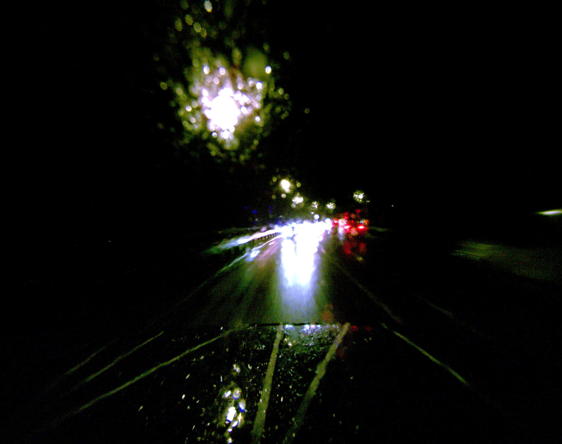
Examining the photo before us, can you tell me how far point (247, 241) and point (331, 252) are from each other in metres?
4.89

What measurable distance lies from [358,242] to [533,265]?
42.2ft

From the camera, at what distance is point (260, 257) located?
9.39m

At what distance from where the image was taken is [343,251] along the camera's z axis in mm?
10576

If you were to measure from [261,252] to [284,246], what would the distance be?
2.79 m

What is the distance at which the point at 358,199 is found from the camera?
191 feet

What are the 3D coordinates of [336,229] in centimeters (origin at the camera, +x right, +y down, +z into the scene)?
(888, 79, 3215)

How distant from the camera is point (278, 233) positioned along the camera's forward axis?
25.4m

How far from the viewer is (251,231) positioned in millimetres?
23248

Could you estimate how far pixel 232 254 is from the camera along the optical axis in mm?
9691

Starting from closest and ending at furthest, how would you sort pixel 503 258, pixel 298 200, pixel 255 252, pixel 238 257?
pixel 503 258
pixel 238 257
pixel 255 252
pixel 298 200

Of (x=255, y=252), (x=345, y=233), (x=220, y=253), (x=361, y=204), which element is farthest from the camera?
(x=361, y=204)

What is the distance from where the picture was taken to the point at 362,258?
332 inches

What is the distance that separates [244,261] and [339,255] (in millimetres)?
4388

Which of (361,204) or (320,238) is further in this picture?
(361,204)

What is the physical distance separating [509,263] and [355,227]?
12.6m

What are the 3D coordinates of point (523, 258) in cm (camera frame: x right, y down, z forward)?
(410, 57, 334)

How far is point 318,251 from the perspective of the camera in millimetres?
10443

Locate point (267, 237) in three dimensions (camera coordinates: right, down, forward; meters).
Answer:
(-1.44, 1.26, 18.95)

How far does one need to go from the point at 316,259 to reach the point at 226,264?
368 cm

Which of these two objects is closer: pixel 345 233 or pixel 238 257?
pixel 238 257

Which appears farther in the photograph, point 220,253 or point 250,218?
point 250,218

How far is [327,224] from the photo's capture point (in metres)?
67.2
